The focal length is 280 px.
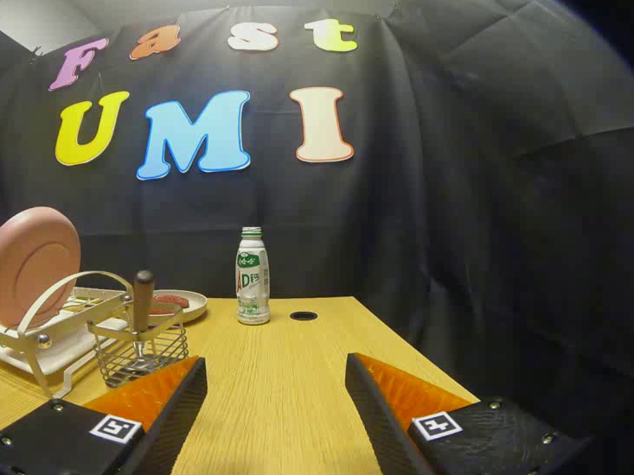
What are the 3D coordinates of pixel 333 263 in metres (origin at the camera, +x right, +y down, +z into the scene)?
(0.045, 0.080, 0.753)

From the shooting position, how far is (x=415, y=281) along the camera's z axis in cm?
79.9

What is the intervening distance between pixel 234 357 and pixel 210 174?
0.57 m

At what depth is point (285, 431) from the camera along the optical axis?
0.18m

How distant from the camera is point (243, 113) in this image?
2.399 ft

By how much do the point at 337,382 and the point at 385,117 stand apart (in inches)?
32.56

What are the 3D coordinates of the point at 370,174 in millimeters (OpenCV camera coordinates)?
(156, -204, 781)

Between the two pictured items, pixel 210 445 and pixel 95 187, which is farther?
pixel 95 187

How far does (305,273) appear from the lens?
737 millimetres

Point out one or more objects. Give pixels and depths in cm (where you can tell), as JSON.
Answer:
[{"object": "spoon", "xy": [143, 305], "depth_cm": 16.4}, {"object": "dish rack", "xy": [0, 333]}, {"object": "basket", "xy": [141, 352]}, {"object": "plate", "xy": [26, 268]}, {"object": "table", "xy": [271, 410], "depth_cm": 21.4}]

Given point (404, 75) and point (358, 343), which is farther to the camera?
point (404, 75)

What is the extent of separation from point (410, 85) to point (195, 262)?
94.6 centimetres

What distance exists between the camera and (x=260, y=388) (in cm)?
25.7

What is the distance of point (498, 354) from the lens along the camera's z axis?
19.67 inches

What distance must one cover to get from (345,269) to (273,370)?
1.570 feet

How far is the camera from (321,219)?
75.1 centimetres

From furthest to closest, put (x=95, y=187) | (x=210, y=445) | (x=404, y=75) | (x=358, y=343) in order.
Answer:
(x=404, y=75), (x=95, y=187), (x=358, y=343), (x=210, y=445)

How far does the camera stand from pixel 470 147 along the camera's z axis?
62.1 cm
